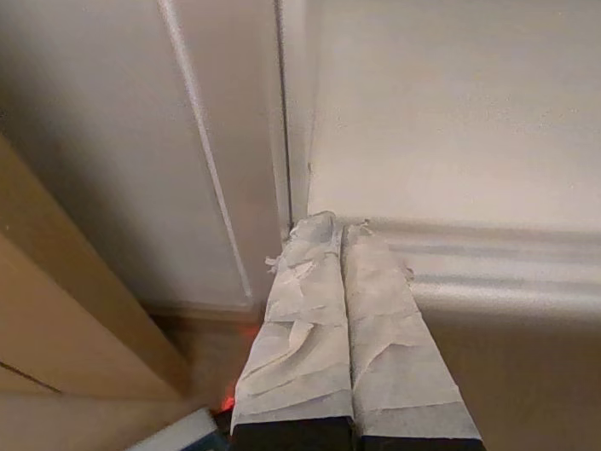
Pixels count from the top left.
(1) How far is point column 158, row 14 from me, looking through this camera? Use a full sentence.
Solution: In camera coordinates, point column 158, row 14 has a depth of 294 mm.
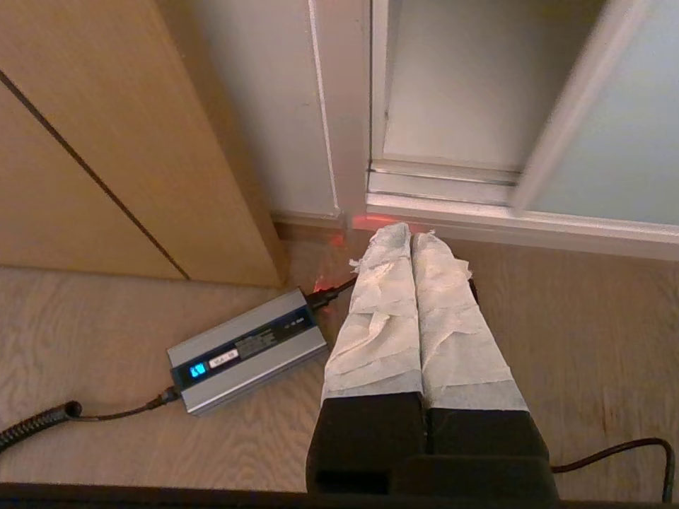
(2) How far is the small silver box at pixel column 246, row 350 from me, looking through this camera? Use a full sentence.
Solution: In camera coordinates, the small silver box at pixel column 246, row 350 has a depth of 690 mm.
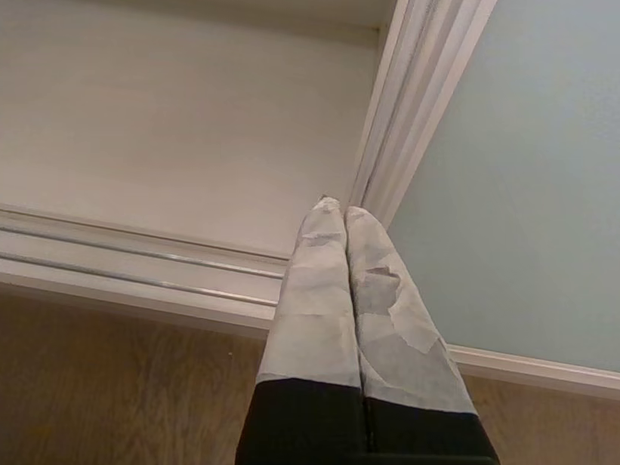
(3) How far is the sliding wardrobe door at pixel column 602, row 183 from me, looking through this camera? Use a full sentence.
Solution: In camera coordinates, the sliding wardrobe door at pixel column 602, row 183 has a depth of 330 mm.
